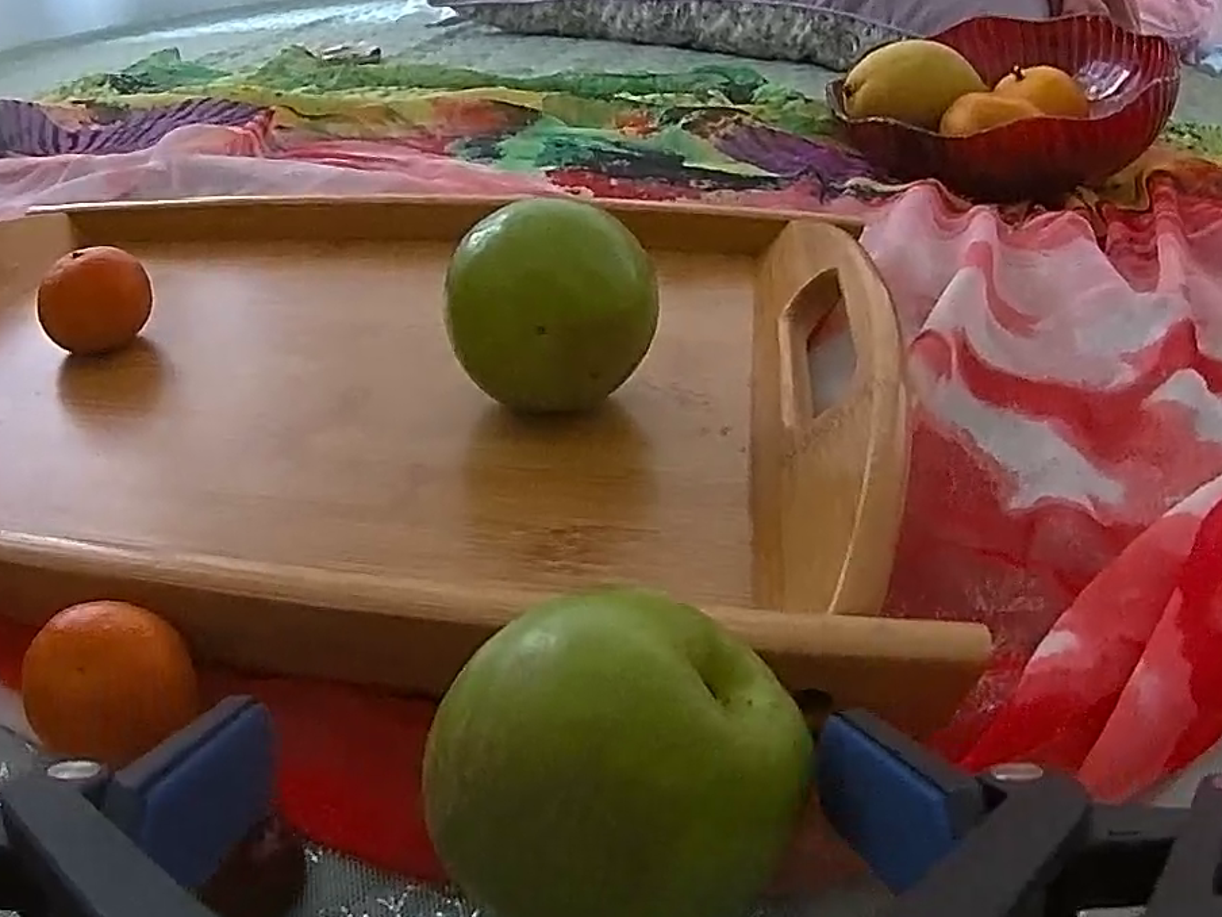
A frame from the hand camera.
**The green apple: which way does the red bowl at (1106, 130) have to move to get there, right or left?**
left

**Considering the gripper fingers open to 9.5 cm, is the green apple too wide to fit between them?**
no

**Is the red bowl at (1106, 130) at a larger or smaller distance from the camera than the green apple? Say farther or closer.**
farther

**In image coordinates, must the red bowl at (1106, 130) move up or down to reach the green apple?**
down

